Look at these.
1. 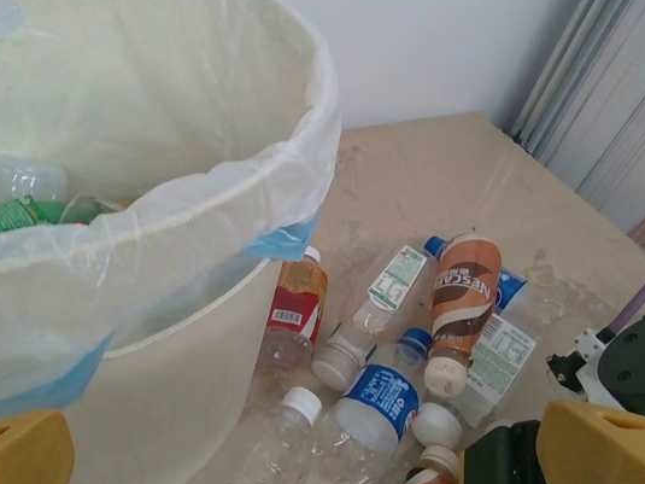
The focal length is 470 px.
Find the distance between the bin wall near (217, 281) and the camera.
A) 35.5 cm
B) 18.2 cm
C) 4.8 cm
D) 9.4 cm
B
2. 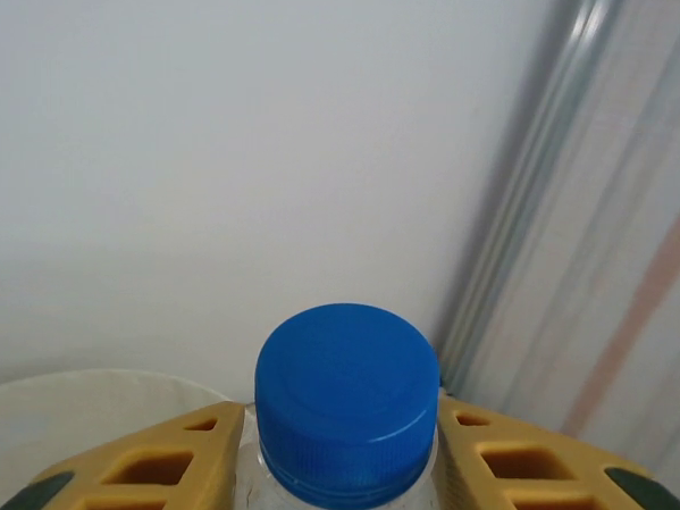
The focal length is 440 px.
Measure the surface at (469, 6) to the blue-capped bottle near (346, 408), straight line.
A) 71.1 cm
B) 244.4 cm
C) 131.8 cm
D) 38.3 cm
A
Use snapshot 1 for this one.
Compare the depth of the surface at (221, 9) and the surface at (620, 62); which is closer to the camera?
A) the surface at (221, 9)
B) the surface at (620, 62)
A
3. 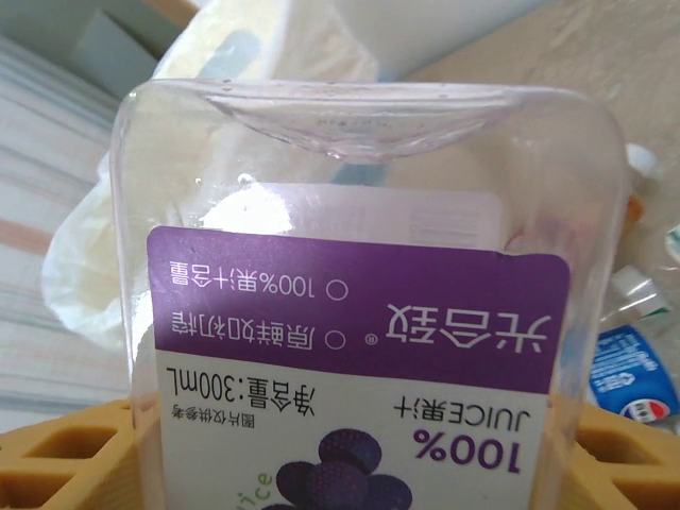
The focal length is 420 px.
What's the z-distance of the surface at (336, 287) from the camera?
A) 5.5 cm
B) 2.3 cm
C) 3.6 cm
A
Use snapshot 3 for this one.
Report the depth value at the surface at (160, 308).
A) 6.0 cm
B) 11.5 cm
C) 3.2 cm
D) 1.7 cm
A
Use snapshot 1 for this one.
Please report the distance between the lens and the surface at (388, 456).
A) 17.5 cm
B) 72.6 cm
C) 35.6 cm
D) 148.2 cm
C
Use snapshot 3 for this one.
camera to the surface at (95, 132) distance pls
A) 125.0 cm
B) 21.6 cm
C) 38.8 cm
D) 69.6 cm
D
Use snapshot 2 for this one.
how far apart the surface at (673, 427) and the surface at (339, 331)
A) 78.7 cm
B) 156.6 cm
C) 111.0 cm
A
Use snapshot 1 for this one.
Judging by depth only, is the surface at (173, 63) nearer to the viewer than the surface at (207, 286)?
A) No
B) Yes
A
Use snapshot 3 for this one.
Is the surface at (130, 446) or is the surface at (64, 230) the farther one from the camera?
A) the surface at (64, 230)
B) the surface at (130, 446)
A
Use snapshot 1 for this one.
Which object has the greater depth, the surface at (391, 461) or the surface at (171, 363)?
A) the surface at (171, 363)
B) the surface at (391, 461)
B
